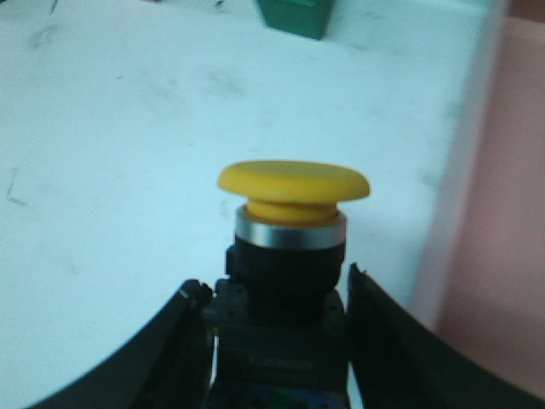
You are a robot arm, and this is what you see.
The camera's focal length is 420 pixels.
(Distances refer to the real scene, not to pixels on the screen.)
Q: Straight-line distance, pixel [226, 364] to pixel [113, 124]? Roughly is fine.
A: About 298 millimeters.
Q: Straight-line distance, pixel [169, 96] to pixel [99, 54]? Roughly is fine.
A: About 75 millimeters.
Q: Straight-line distance, pixel [532, 386] to pixel [22, 130]? Roughly is fine.
A: About 432 millimeters.
